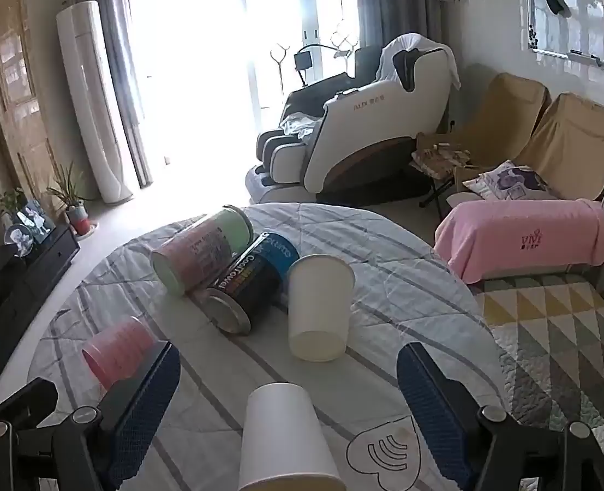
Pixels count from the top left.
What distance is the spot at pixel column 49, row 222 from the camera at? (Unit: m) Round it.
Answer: 1.7
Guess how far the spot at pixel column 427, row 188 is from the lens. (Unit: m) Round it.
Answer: 2.1
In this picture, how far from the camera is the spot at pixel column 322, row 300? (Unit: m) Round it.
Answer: 0.3
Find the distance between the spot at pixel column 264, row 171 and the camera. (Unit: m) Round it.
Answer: 2.1
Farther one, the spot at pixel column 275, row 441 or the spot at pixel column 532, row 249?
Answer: spot at pixel column 532, row 249
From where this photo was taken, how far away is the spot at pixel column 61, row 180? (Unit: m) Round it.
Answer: 2.0
